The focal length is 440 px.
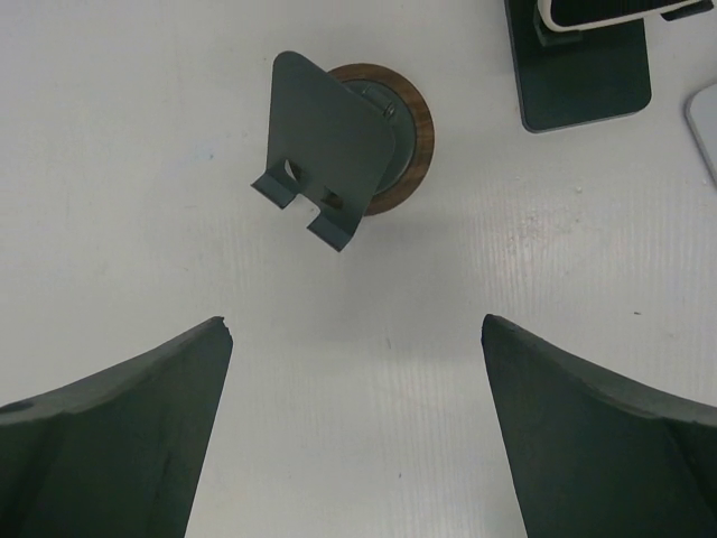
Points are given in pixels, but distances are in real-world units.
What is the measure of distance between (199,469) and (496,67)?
0.260m

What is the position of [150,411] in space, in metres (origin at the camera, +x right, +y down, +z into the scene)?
(-0.045, 0.030, 0.094)

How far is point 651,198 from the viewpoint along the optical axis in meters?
0.258

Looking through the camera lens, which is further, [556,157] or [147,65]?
[147,65]

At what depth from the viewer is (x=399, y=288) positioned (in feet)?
0.933

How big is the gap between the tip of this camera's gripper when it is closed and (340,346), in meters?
0.149

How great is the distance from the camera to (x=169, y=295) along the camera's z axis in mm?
307

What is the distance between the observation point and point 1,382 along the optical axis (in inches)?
13.21

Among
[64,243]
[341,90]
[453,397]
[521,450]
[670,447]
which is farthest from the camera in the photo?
[64,243]

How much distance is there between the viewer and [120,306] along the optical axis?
31.4cm

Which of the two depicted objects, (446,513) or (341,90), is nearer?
(341,90)

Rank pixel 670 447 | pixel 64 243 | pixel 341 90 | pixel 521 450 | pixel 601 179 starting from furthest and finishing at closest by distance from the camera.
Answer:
pixel 64 243, pixel 601 179, pixel 341 90, pixel 521 450, pixel 670 447

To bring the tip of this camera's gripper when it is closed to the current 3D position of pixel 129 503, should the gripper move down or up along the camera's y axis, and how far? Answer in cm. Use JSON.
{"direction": "down", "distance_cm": 2.8}

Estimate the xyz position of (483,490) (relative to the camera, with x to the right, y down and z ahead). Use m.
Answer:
(0.083, 0.145, 0.292)

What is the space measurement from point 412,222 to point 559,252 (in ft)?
0.302

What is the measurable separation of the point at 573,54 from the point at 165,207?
10.77 inches

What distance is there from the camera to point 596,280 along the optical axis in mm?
267

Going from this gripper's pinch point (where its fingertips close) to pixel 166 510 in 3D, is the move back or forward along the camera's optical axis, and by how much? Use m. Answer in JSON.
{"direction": "back", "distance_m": 0.048}

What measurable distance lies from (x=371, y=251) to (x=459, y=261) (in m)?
0.057

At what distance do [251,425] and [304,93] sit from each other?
22.6 cm

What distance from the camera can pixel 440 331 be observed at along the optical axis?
28.4 centimetres

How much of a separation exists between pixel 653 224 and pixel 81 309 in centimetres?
38.9

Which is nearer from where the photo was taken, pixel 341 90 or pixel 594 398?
pixel 594 398

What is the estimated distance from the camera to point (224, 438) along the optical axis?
31.4cm

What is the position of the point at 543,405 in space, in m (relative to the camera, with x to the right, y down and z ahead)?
(0.042, 0.030, 0.100)

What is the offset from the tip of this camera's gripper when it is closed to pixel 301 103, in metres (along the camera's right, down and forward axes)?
(-0.026, -0.097, 0.054)

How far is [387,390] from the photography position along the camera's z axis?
0.963ft
